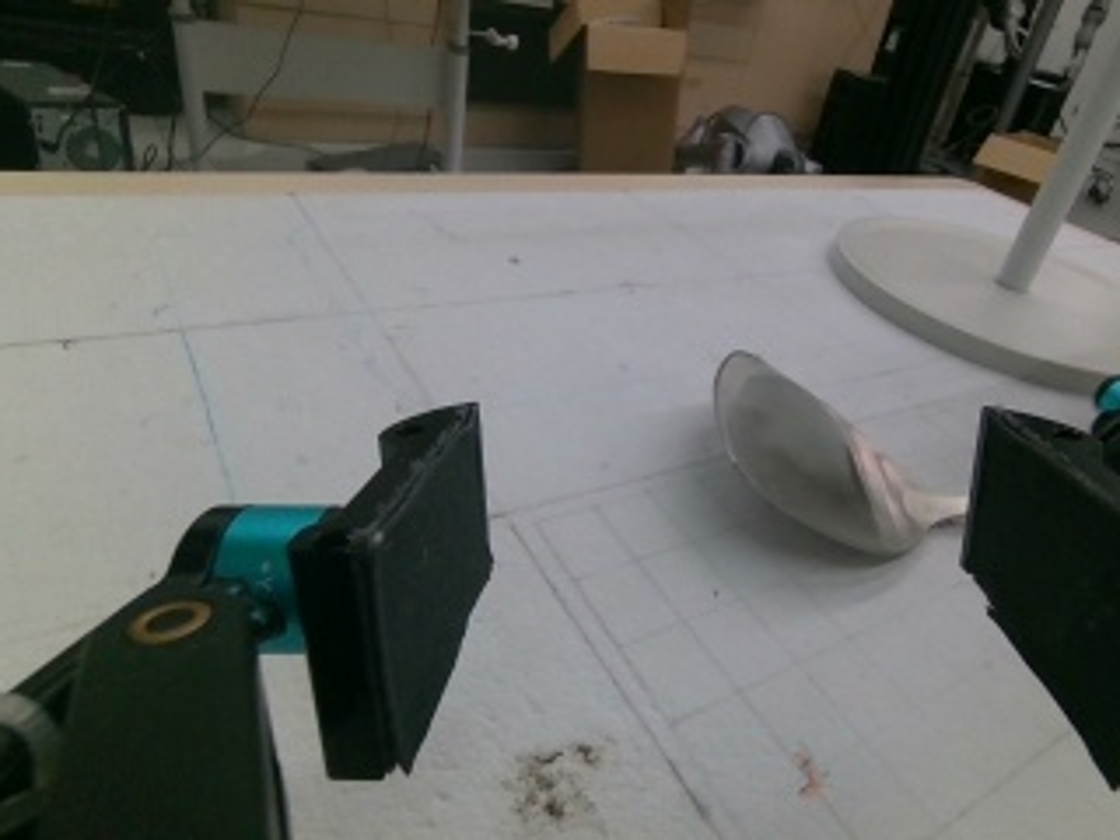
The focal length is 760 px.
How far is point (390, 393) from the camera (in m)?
0.26
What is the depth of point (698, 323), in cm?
35.0
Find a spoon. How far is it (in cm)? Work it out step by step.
Pixel: (813, 463)
Edge pixels: (788, 517), (851, 424)
Apparent span = √((851 − 788)² + (517 − 424)²) = 112 px
Actual span ≈ 3.3 cm
Distance = focal length × actual span / apparent span = 760 × 3.3 / 112 = 22.4 cm
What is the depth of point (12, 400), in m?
0.22
